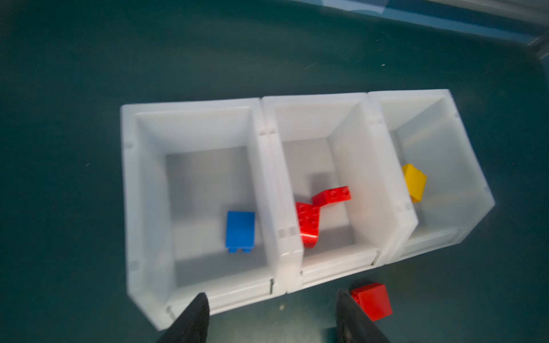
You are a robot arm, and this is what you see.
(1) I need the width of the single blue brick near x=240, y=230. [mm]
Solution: 31 millimeters
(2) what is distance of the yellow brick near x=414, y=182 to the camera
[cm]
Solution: 24.8 centimeters.
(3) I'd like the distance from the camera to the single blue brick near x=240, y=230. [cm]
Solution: The single blue brick near x=240, y=230 sits about 21.3 centimeters away.
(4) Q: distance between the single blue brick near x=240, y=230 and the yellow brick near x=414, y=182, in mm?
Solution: Roughly 227 millimeters in a straight line.
